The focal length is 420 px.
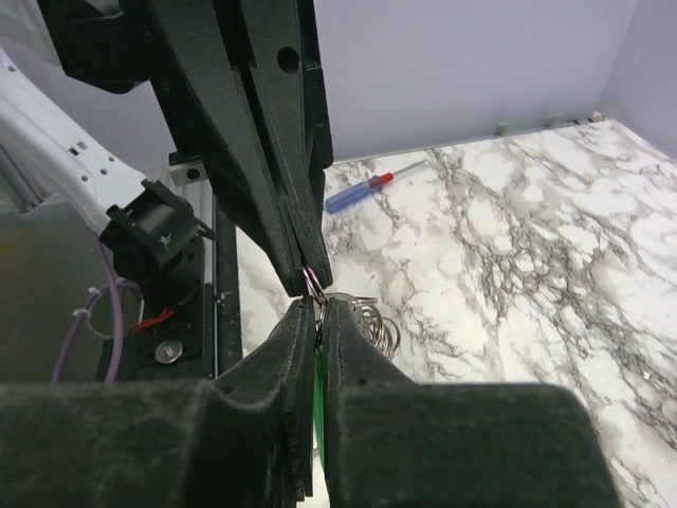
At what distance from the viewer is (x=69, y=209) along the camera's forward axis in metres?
0.655

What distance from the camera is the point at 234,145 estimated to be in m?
0.138

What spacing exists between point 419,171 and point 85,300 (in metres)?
0.514

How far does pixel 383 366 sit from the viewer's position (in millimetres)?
86

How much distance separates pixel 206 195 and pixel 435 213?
0.353 meters

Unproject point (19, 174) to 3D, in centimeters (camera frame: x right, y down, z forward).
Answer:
(-50.1, -12.9, 63.7)

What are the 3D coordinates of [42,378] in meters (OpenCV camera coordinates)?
(-0.324, 0.131, 0.444)

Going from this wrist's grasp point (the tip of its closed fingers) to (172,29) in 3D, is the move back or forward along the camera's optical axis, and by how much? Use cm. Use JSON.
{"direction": "back", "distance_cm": 2.1}

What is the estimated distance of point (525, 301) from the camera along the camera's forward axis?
484mm

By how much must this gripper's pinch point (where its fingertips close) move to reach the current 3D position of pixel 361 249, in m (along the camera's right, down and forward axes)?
(0.032, -0.030, 0.410)

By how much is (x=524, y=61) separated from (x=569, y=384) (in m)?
0.567

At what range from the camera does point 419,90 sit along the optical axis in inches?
27.94

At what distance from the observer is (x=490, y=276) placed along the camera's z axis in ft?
1.683

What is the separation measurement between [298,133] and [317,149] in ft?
0.164

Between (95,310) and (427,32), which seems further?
(427,32)

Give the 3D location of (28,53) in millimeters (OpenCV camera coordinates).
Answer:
(-421, -273, 550)

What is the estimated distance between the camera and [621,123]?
764 millimetres

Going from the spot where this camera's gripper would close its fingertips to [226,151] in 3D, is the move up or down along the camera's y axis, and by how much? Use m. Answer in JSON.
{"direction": "up", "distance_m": 0.055}

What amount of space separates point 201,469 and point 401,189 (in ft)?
2.053

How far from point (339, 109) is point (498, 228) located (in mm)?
331

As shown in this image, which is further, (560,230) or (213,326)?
(560,230)

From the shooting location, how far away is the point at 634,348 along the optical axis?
0.431 m

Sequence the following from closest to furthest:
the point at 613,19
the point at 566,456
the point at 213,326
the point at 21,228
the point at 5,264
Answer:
the point at 566,456 < the point at 213,326 < the point at 5,264 < the point at 21,228 < the point at 613,19

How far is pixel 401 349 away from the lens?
0.448 meters

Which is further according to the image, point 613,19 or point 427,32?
point 613,19

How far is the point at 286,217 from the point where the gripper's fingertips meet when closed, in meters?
0.036

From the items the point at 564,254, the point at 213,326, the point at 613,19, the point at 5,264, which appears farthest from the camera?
the point at 613,19
